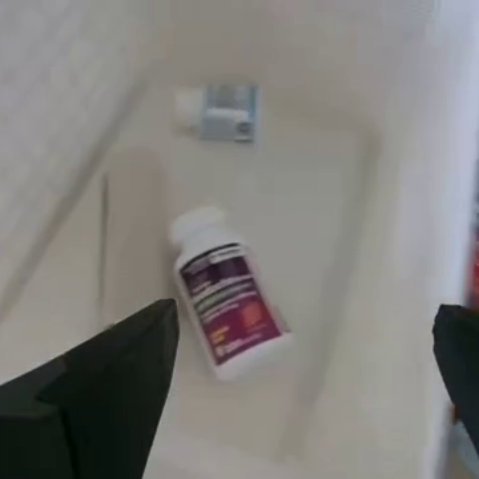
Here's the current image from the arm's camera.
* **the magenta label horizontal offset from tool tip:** 1.6 inches left
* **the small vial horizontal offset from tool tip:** 2.4 inches left
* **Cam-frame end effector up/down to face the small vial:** up
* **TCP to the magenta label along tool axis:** 7.0 inches
